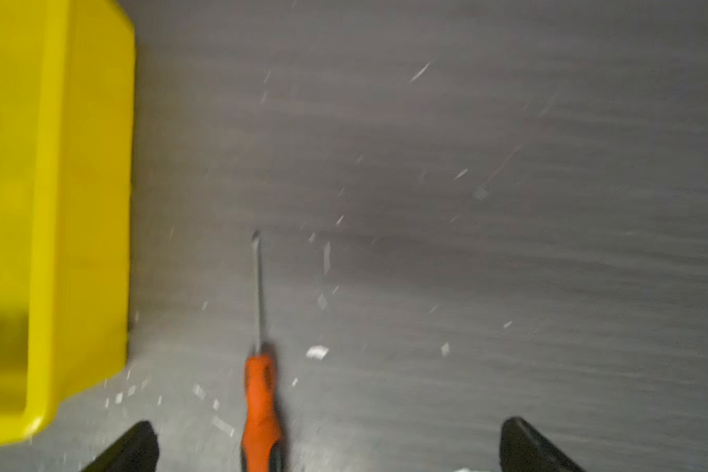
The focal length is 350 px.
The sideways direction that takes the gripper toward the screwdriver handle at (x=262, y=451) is left.
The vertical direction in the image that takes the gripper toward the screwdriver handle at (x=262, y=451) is down.
